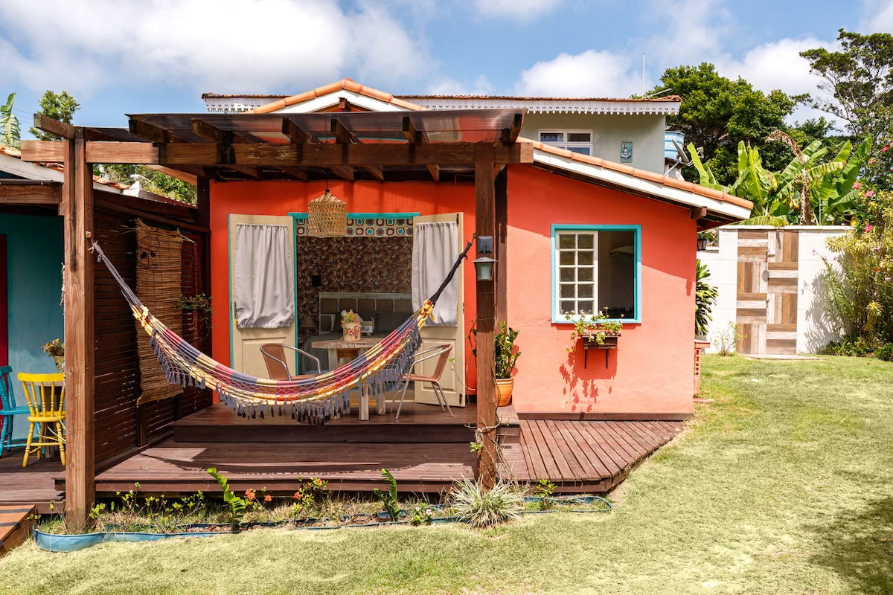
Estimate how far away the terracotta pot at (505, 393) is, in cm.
601.2
